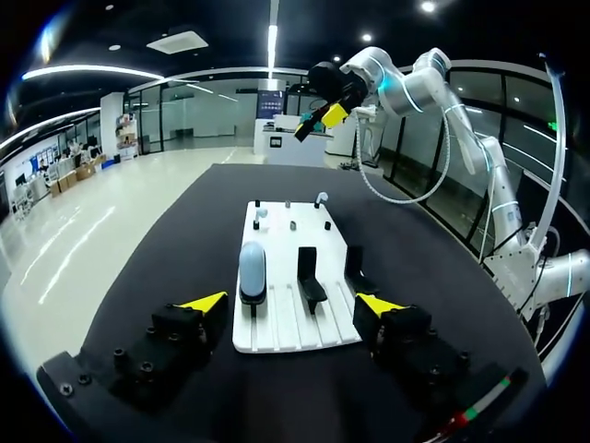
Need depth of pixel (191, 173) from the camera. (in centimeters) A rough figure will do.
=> I'd say 267cm.
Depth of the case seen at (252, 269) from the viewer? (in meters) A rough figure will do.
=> The camera is 0.16m from the case seen at (252, 269).
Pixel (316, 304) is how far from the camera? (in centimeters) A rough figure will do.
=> It's about 18cm away.
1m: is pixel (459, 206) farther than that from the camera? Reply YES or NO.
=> YES
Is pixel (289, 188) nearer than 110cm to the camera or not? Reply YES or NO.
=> YES
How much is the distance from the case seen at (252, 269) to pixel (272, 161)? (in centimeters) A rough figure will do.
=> Just about 255cm.
